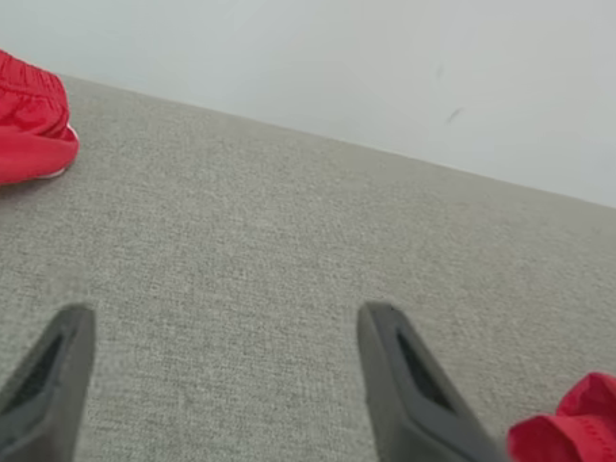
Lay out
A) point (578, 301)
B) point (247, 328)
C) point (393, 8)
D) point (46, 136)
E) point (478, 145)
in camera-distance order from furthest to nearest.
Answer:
1. point (478, 145)
2. point (393, 8)
3. point (578, 301)
4. point (46, 136)
5. point (247, 328)

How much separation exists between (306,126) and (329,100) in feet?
0.103

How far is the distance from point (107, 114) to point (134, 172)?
0.244 ft

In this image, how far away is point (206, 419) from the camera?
0.662ft

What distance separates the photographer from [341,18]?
590mm

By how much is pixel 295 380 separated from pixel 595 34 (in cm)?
53.6

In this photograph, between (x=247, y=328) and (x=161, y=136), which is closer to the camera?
(x=247, y=328)

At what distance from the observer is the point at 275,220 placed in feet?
1.023

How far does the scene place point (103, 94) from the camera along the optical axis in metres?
0.405

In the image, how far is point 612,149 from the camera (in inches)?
27.59

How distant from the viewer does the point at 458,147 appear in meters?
0.671

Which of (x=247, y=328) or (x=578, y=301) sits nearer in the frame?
(x=247, y=328)

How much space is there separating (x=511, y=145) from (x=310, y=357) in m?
0.497

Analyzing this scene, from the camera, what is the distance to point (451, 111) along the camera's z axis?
0.651 meters

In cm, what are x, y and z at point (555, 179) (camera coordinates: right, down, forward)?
(24.5, -5.1, 70.5)

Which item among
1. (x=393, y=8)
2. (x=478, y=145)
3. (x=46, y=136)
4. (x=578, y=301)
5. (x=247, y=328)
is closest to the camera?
(x=247, y=328)

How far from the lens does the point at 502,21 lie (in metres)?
0.618

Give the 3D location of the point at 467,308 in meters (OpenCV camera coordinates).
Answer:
(0.069, 0.034, 0.302)

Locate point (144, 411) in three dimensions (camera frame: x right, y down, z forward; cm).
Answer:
(-5.0, 5.5, 19.6)

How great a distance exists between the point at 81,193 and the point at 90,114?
9.4cm

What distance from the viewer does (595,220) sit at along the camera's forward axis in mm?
478

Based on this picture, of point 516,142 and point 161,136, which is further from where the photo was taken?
point 516,142
